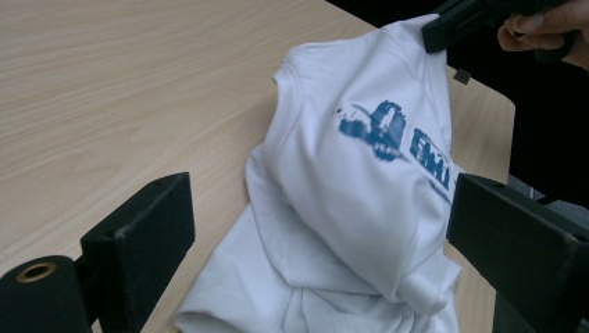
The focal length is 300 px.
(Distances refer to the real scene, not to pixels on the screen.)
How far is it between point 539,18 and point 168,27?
327mm

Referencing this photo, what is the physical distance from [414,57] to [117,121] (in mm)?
213

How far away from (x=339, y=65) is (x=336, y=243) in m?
0.121

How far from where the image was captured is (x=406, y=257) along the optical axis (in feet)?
0.446

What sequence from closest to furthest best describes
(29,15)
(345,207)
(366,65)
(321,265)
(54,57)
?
(345,207) → (321,265) → (366,65) → (54,57) → (29,15)

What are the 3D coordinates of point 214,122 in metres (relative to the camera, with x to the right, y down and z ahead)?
(-0.063, -0.034, 0.236)

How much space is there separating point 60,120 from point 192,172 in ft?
0.310

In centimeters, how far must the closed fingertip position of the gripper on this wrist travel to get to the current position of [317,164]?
4.7

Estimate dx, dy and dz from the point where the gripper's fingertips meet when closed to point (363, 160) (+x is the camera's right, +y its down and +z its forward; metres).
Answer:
(0.025, -0.011, 0.039)

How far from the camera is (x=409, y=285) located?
0.431 ft

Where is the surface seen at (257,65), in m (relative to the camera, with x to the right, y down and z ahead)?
(-0.038, -0.104, 0.310)

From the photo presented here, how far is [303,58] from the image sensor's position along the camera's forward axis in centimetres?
21.3

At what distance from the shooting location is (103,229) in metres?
0.064

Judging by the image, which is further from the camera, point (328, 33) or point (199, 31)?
point (328, 33)

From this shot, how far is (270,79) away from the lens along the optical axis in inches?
11.75

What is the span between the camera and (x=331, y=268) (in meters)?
0.174

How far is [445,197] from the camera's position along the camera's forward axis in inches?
6.30

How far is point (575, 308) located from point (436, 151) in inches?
5.40

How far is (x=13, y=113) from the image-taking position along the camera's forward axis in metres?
0.192

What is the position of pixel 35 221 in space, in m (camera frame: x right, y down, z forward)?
(-0.131, 0.028, 0.152)

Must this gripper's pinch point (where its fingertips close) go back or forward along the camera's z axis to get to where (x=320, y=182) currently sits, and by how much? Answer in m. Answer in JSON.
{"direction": "forward", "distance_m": 0.044}

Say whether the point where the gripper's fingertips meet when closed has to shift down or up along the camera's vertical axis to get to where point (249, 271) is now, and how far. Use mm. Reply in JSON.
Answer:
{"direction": "down", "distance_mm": 49}

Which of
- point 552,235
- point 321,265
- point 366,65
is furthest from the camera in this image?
point 366,65

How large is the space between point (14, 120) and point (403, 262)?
0.797ft

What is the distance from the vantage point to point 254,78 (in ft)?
0.960

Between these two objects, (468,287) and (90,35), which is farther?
(90,35)

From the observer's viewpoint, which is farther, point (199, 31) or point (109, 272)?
point (199, 31)
